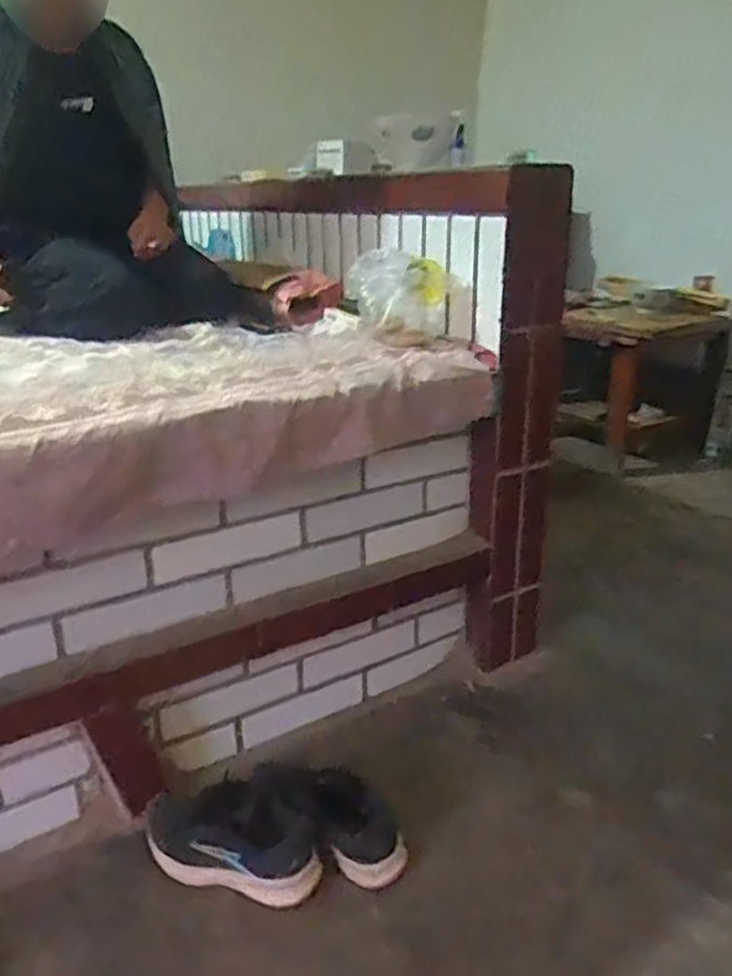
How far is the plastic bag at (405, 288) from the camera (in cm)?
126.5
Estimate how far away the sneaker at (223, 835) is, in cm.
98.2
